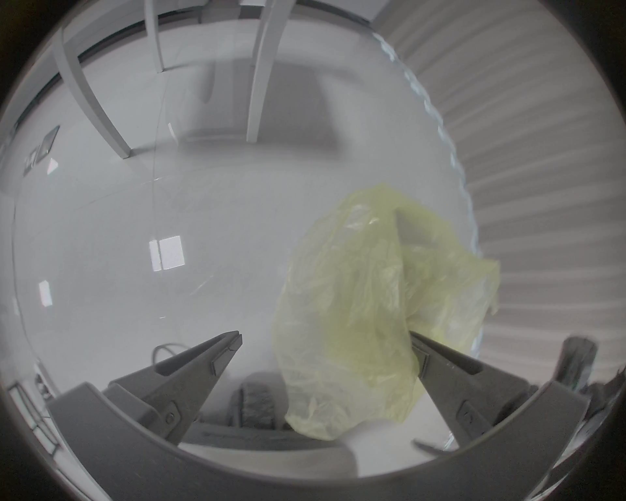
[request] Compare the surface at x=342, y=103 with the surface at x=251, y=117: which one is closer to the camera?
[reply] Weighing the surface at x=342, y=103 against the surface at x=251, y=117 for camera distance, the nearer is the surface at x=251, y=117.
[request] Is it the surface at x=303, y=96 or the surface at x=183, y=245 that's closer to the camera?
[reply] Measured from the camera, the closer of the surface at x=303, y=96 and the surface at x=183, y=245 is the surface at x=183, y=245.
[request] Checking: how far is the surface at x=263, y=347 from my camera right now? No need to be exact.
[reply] The image puts the surface at x=263, y=347 at a depth of 0.34 m.
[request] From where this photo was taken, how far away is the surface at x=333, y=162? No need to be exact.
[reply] The image puts the surface at x=333, y=162 at a depth of 0.45 m.
